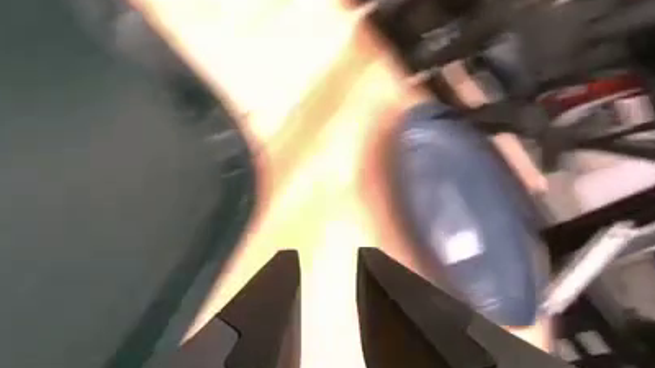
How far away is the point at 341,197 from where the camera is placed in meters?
0.436

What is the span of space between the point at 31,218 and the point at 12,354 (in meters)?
0.061

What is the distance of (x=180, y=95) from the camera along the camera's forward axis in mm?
340

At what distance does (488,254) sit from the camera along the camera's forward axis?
0.604 m

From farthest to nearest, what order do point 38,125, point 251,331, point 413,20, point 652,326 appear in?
point 652,326 → point 413,20 → point 38,125 → point 251,331

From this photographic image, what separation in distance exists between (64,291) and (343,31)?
0.442m

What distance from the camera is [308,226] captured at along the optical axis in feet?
1.266

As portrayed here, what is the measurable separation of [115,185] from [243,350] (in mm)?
233

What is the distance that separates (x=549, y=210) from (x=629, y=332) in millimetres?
220

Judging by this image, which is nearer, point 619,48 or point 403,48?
point 619,48

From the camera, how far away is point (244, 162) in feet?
1.156

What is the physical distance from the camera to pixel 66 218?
24.3 centimetres

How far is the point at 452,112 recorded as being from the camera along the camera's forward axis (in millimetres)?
656

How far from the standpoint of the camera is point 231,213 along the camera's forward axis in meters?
0.325

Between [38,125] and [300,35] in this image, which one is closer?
[38,125]

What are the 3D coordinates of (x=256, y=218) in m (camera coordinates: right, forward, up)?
(-0.048, 0.346, -0.023)

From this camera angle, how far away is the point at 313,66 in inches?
19.74

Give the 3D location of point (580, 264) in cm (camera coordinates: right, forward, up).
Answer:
(33.2, 73.4, -10.6)

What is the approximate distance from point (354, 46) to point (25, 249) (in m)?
0.444

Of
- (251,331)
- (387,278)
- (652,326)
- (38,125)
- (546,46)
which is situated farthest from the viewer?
(652,326)

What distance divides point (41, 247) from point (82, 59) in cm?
12.1

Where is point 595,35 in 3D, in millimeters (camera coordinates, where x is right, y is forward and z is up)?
(186, 387, 104)

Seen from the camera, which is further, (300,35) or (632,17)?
(300,35)
